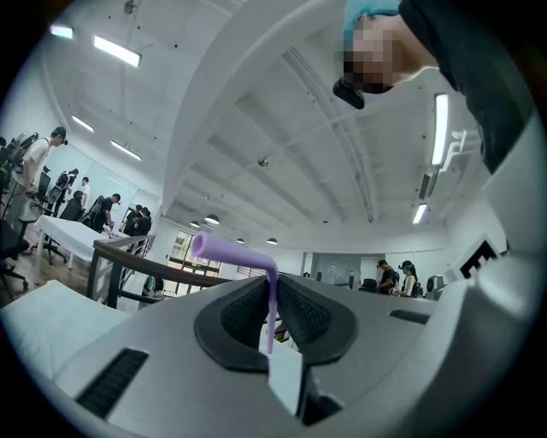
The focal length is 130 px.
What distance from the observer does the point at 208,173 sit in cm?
396.1

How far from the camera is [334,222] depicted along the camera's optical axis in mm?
5342

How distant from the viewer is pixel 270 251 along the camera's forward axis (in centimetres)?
689.6

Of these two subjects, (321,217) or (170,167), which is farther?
(321,217)

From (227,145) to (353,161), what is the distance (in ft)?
9.73

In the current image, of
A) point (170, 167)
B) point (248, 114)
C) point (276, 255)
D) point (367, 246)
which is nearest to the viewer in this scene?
point (170, 167)

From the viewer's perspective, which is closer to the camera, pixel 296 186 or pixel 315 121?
pixel 315 121

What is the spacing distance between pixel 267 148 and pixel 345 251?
15.406ft

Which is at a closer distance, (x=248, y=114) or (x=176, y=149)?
(x=176, y=149)

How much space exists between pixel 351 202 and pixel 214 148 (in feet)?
14.52

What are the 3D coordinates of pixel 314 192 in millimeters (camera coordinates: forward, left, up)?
(4088, -1358, 797)

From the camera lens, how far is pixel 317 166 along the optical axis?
9.764 feet

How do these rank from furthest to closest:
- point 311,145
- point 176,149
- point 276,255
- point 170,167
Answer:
1. point 276,255
2. point 311,145
3. point 170,167
4. point 176,149

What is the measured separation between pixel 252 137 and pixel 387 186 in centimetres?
348.4

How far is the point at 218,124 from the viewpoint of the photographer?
7.606ft

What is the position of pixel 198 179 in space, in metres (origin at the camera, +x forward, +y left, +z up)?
(4.297, 2.735, 1.371)

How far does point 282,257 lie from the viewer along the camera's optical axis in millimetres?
6431

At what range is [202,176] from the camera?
409.4cm

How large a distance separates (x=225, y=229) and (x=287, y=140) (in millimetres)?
5441

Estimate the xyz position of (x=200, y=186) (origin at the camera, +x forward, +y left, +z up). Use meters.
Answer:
(4.759, 2.924, 1.188)

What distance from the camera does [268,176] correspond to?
3.86 meters

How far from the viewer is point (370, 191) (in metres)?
2.88

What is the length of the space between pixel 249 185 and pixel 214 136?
190.5 cm
